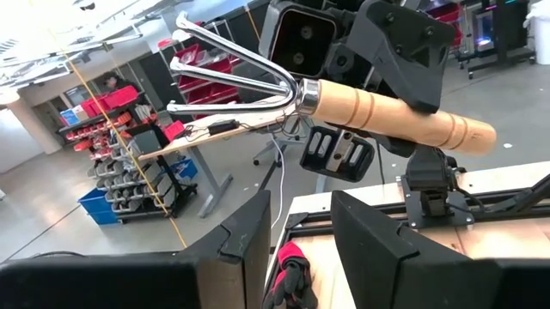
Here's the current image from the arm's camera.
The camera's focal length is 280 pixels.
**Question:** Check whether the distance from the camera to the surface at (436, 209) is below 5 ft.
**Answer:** yes

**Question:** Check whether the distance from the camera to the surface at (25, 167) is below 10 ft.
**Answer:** no

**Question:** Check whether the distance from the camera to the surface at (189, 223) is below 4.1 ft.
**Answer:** no

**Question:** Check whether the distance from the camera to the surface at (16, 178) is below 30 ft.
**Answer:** yes

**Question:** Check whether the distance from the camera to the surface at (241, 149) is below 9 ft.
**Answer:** no

